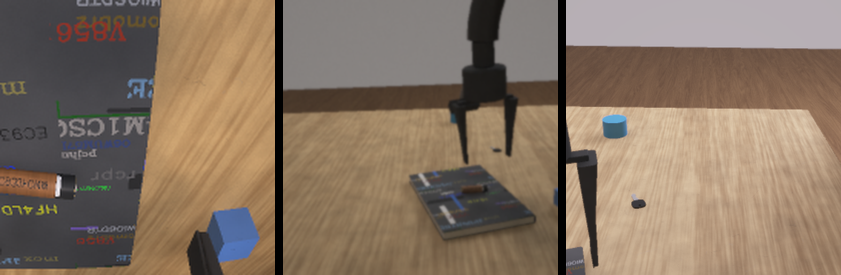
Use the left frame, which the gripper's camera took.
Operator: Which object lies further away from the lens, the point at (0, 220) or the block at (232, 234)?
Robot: The block at (232, 234)
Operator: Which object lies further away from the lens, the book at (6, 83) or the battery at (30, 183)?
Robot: The battery
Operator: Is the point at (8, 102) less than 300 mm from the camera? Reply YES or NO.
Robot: YES
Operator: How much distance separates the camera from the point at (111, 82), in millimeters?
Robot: 145 mm
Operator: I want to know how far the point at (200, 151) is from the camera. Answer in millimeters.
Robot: 202 mm
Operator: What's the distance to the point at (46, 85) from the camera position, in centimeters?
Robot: 14.0 cm
